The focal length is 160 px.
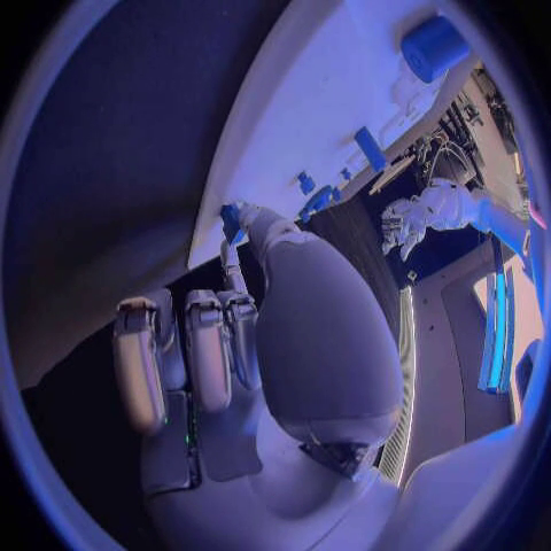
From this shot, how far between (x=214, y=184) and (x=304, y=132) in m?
0.07

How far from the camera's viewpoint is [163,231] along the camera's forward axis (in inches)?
4.16

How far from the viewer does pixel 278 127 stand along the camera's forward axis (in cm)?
6.7

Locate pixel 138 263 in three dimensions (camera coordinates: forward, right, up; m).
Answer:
(0.109, -0.120, 0.009)

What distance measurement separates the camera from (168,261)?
0.14 m

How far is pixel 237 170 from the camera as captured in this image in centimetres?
7.9

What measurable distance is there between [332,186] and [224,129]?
277 millimetres

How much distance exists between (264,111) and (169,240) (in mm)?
115

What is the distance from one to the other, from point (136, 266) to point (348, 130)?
0.21 m

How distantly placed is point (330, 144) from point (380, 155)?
5.1 cm

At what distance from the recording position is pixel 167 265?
148 millimetres

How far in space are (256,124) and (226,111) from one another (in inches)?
0.83

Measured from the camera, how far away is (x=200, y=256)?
0.568 ft

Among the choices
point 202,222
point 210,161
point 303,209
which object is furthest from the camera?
point 303,209

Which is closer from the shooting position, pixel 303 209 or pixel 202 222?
pixel 202 222

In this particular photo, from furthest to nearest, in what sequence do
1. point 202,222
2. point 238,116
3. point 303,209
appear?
point 303,209
point 202,222
point 238,116

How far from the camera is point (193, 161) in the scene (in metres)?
0.08

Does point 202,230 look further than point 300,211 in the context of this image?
No

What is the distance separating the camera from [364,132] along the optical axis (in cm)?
10.7

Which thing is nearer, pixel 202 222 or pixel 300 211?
pixel 202 222

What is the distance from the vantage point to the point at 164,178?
72 millimetres

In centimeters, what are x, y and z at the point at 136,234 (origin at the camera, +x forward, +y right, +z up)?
(8.6, -9.8, 2.4)

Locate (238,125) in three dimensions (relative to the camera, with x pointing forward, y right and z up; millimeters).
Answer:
(66, -17, 63)
